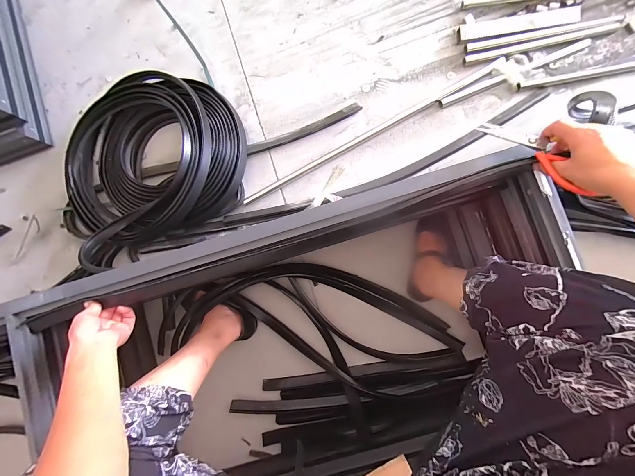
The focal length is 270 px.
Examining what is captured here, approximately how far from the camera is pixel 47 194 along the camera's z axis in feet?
2.499

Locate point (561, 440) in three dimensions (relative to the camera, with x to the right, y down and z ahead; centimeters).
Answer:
(23.1, 19.1, 25.3)

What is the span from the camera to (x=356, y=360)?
0.722 meters

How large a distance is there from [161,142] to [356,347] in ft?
2.701

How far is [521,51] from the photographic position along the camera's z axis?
765 millimetres

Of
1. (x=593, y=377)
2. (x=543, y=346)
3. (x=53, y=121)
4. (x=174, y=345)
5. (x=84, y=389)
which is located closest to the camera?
(x=593, y=377)

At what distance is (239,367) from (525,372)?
2.274 ft

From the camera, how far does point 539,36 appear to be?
76.2 cm

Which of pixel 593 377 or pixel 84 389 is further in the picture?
pixel 84 389

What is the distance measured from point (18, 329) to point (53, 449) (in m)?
0.309

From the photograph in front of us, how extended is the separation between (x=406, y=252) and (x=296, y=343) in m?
0.402

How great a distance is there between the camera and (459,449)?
0.335m

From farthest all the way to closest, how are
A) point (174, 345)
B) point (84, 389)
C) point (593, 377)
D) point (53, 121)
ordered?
point (53, 121)
point (174, 345)
point (84, 389)
point (593, 377)

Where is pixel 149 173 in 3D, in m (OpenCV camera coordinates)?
(-0.501, -0.191, 0.796)

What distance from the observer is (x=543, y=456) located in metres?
0.259

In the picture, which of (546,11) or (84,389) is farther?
(546,11)

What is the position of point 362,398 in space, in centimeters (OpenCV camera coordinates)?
(11.8, 42.2, 70.3)

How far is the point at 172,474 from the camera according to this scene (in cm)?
38.6

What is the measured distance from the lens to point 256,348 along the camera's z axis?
0.803 m

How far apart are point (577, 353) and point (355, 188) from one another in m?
0.568

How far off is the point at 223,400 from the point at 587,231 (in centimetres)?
108.1

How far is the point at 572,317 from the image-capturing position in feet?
0.911

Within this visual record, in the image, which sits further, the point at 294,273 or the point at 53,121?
the point at 53,121
